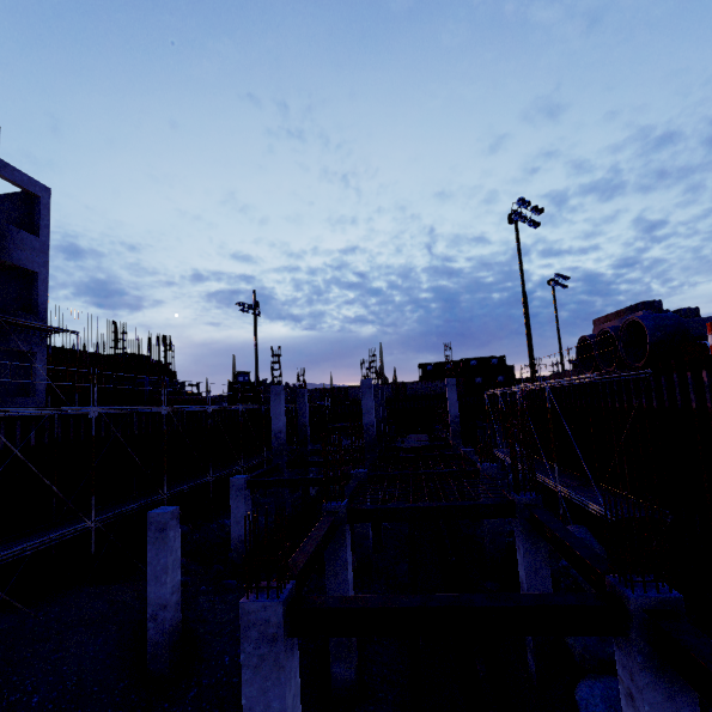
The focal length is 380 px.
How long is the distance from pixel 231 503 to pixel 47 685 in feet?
22.7

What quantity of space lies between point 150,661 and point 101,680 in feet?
3.93

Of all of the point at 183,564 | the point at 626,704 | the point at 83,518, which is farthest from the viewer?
the point at 183,564

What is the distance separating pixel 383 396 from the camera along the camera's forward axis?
30095 mm

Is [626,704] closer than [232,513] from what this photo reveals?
Yes

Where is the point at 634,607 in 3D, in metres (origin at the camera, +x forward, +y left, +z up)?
(4.51, -3.41, -3.08)

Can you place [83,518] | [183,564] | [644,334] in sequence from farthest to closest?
[183,564], [83,518], [644,334]

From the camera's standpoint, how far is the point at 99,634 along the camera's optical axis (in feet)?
36.9

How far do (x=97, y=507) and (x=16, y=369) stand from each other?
9510 mm

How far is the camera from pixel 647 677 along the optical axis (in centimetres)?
440

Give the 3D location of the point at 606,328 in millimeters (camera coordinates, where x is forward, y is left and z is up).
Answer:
(14088, -9357, 987)

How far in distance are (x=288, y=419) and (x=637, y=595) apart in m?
37.8

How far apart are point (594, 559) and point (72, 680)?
504 inches

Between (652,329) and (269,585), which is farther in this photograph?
(652,329)

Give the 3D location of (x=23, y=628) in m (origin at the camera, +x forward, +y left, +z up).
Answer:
(10.81, 9.33, -7.70)

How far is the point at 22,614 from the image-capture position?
1143cm

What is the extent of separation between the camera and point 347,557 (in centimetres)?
985

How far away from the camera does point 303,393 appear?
25913 millimetres

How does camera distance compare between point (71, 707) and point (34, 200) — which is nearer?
point (71, 707)

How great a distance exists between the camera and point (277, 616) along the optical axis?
5.09 m

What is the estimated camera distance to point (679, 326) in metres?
11.6

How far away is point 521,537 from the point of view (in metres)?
9.31

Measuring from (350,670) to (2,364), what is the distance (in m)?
21.7
